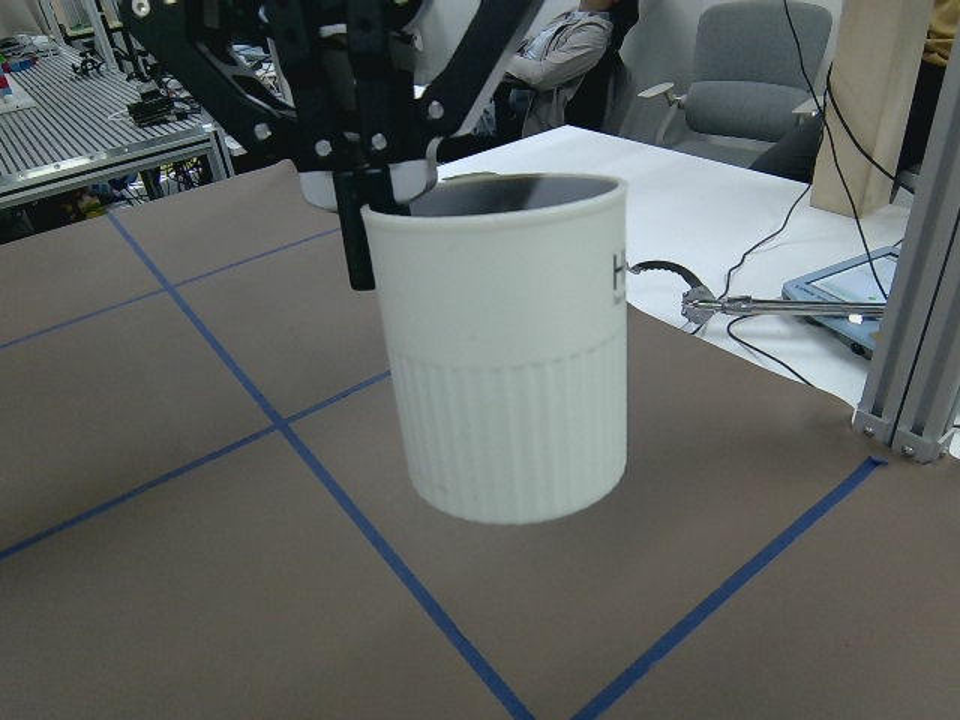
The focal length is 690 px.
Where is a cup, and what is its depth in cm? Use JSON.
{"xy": [501, 273], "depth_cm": 19.3}
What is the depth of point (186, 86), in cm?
22.0
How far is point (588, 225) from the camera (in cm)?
19.5
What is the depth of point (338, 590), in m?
0.508
